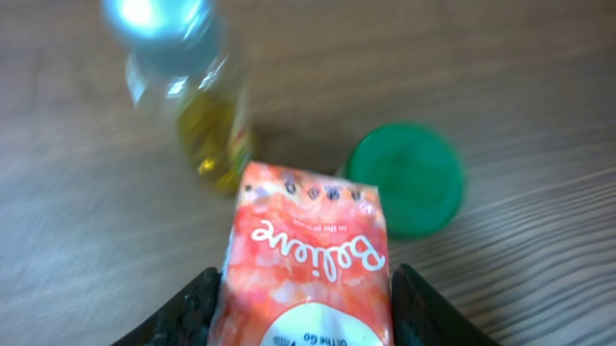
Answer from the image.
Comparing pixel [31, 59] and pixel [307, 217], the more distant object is pixel [31, 59].
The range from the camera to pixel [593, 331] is 24.6cm.
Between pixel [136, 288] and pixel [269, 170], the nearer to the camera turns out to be pixel [269, 170].
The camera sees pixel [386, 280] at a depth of 9.1cm.
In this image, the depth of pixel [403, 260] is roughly 24.5cm.
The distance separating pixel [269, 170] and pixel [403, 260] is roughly 18.2cm.
